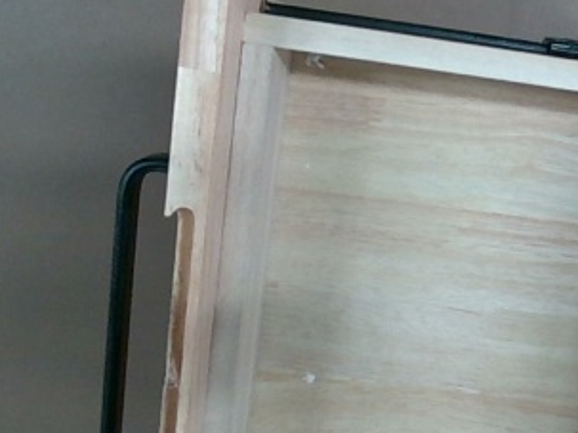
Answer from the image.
How far apart, point to point, are the surface at column 260, row 395 and the handle at pixel column 124, row 283? I need it in inches.
Answer: around 4.2 inches
Need depth of the handle at pixel column 124, row 283 from the camera. I need it in inches.
Answer: around 14.5 inches
Distance of the surface at column 292, row 109 from camera < 40 inches? Answer yes or no.
Answer: yes
